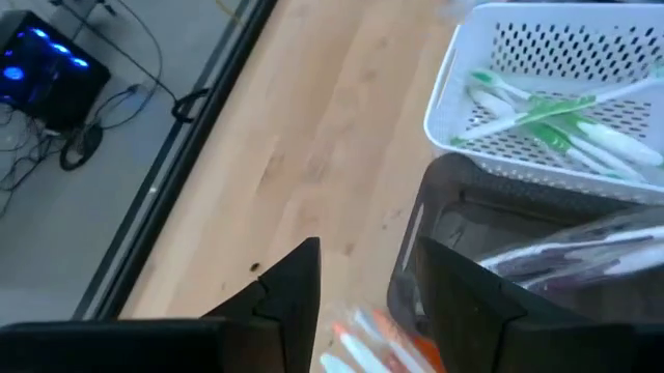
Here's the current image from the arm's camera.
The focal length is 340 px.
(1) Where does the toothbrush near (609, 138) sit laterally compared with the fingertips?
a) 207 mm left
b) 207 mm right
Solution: b) 207 mm right
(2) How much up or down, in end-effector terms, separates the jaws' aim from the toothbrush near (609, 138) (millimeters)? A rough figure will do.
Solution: 4 mm up.
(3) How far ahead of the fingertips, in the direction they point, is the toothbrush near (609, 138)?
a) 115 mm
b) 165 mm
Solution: b) 165 mm
